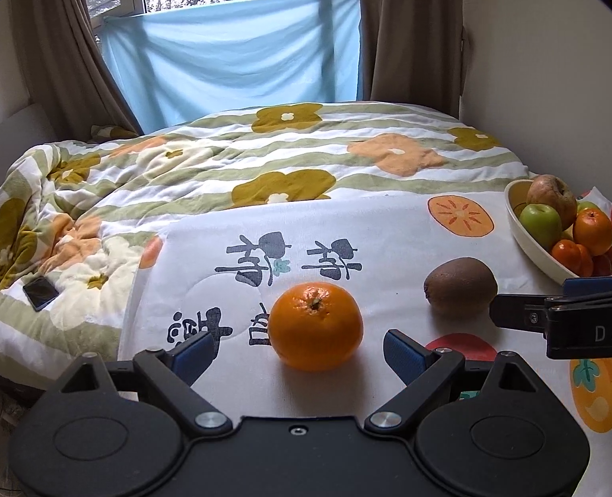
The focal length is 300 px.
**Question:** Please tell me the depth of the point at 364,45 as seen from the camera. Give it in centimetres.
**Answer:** Somewhere near 119.6 centimetres.

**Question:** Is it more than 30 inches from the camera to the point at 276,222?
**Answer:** no

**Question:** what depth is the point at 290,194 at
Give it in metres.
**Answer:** The point at 290,194 sits about 0.693 metres away.

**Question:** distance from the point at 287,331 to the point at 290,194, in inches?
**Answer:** That's roughly 21.7 inches.

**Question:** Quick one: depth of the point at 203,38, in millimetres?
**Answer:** It's 1129 millimetres away.

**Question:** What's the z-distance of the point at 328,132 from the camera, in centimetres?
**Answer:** It's about 95.7 centimetres away.

